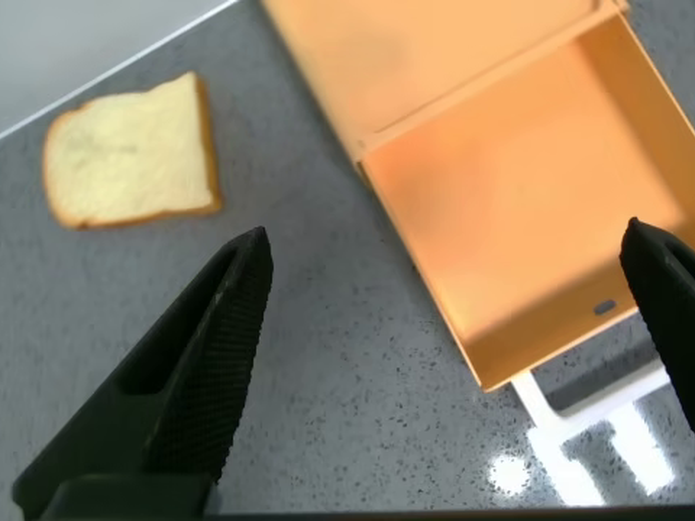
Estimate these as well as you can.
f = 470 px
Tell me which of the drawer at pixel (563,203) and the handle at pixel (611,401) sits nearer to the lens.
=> The handle
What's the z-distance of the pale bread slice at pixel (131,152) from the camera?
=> 36.2 centimeters
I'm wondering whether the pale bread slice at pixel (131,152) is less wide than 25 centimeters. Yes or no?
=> Yes
